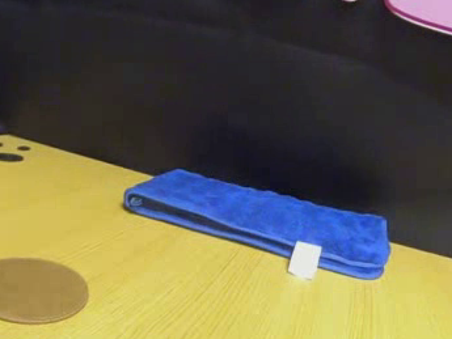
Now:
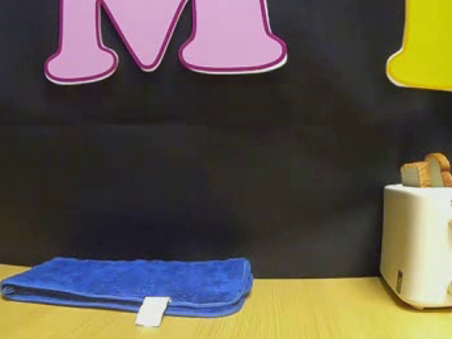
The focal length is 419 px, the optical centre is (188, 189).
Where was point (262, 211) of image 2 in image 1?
[415, 175]
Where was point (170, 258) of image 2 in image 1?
[302, 197]
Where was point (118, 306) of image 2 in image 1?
[263, 246]
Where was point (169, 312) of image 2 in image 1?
[321, 264]
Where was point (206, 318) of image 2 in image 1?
[357, 279]
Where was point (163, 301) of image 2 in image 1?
[315, 250]
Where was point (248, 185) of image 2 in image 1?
[411, 145]
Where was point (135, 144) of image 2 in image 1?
[310, 73]
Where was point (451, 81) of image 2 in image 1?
out of view
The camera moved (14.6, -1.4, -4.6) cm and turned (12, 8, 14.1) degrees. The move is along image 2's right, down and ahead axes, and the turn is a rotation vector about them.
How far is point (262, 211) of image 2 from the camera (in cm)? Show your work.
In image 1: (415, 175)
Lens distortion: too large to triangulate
Depth ≈ 67.5 cm
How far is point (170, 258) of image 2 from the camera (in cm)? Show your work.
In image 1: (302, 197)
Lens distortion: too large to triangulate
Depth ≈ 72.5 cm
